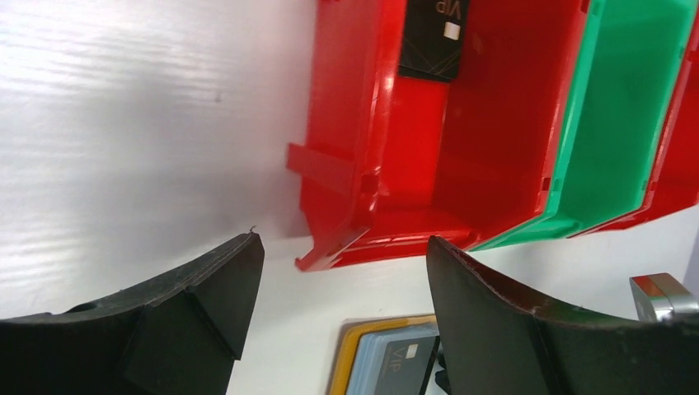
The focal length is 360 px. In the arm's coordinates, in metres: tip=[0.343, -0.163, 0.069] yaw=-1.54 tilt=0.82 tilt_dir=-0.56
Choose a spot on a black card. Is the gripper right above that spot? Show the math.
Black card: at (435, 16)
Going straight down, the gripper lands at: (340, 239)
Offset right in the picture ≈ 0.087 m
Offset up in the picture ≈ 0.106 m
Picture right, in the arm's axes = (cos(yaw), sin(yaw)) = (cos(-1.54), sin(-1.54)) = (0.031, -1.000)
Picture up, in the arm's axes = (-sin(yaw), cos(yaw)) = (1.000, 0.031)
Move = offset right × picture right + offset up × picture up = 0.087 × (0.031, -1.000) + 0.106 × (1.000, 0.031) = (0.109, -0.084) m
New position = tip + move = (0.343, -0.163) + (0.109, -0.084) = (0.452, -0.247) m
Distance to move = √(0.109² + (-0.084)²) = 0.138 m
Lined up (within 0.02 m)? 0.138 ≥ 0.02, so no
